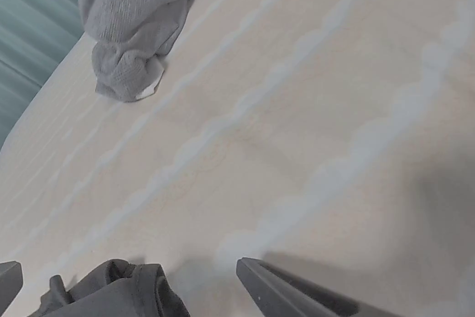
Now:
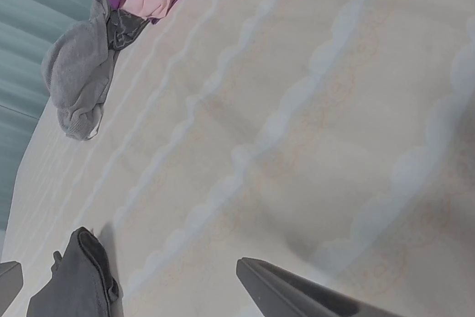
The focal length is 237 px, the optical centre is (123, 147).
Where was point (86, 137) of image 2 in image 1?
[133, 96]
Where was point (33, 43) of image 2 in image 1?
[58, 2]
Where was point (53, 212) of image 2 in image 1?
[49, 200]
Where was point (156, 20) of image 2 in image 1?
out of view
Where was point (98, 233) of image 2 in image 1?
[164, 272]
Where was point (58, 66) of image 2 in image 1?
out of view
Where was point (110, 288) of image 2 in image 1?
out of view
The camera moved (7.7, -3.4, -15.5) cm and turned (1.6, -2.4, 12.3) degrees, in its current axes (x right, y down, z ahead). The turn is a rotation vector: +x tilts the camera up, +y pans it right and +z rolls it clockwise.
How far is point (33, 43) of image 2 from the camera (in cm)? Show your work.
Match in image 1: (58, 2)
Lens distortion: too large to triangulate
Depth ~ 142.4 cm
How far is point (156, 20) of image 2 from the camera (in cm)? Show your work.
Match in image 1: out of view, so can't triangulate
Depth ~ 34.3 cm
